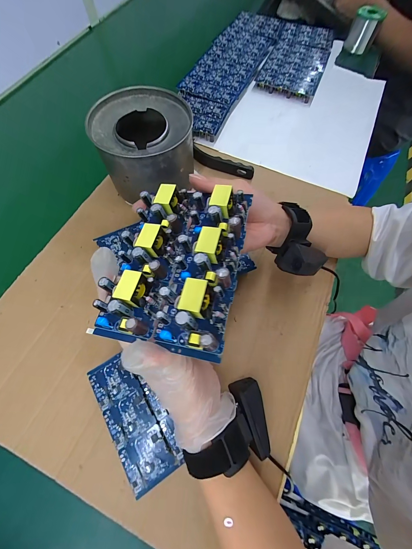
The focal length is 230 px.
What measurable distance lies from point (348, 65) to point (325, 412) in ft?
2.650

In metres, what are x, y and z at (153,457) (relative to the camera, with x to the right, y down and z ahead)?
(-0.055, 0.190, 0.254)

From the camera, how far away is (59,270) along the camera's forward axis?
1.131 feet

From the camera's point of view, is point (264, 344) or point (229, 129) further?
point (229, 129)

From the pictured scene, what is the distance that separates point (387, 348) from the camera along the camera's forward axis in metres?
0.288

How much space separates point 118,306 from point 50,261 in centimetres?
26.6

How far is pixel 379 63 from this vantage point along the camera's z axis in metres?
0.586

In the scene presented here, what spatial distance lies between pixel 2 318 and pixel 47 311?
5.5 centimetres

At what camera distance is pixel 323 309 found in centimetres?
32.8

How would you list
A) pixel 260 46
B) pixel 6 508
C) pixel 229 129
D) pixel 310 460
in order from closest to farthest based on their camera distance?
1. pixel 6 508
2. pixel 310 460
3. pixel 229 129
4. pixel 260 46

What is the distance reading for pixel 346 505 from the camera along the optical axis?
0.376m

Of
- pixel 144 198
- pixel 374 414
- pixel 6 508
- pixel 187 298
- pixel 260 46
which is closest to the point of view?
pixel 187 298

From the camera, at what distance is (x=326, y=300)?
332 millimetres

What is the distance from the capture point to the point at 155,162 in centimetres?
29.3

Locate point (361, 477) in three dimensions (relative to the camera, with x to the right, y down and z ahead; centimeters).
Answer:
(23.7, 30.8, 36.6)

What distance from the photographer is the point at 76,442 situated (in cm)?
27.1

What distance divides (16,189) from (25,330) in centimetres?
28.1

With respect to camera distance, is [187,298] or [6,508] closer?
[187,298]

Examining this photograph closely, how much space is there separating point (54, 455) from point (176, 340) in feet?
0.794

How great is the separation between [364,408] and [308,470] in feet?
0.511

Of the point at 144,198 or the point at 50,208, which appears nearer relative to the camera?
the point at 144,198

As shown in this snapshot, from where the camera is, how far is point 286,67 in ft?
1.709

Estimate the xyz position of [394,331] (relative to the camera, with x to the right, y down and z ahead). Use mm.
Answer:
(229, 68, 282)
